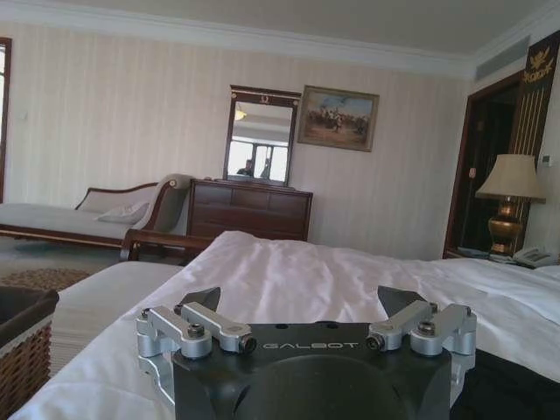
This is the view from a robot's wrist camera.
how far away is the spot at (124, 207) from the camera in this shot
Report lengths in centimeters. I'd say 311.8 centimeters.
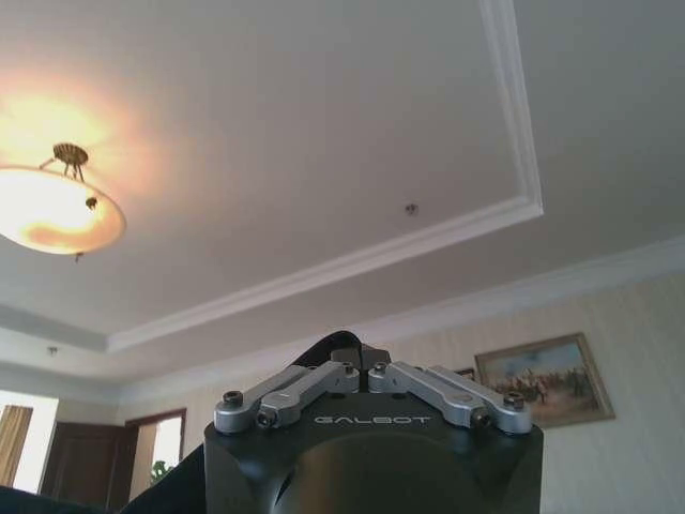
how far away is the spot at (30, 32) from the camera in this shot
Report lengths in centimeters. I'd say 144.5 centimeters.
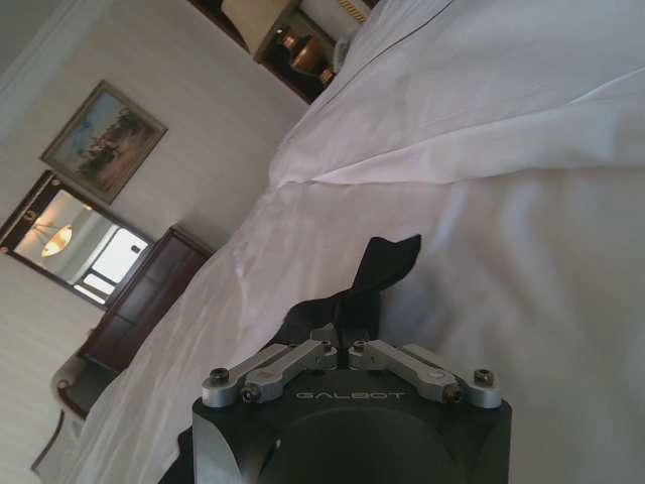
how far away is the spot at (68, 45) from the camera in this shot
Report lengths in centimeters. I'd say 303.7 centimeters.
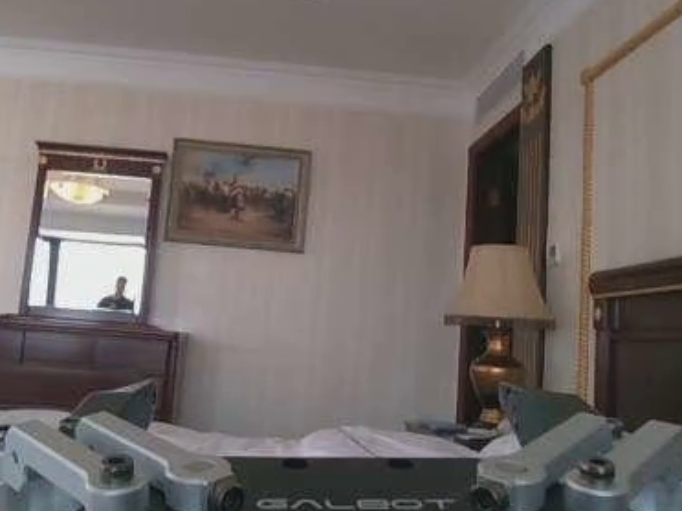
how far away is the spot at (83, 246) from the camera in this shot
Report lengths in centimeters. I'd say 393.9 centimeters.
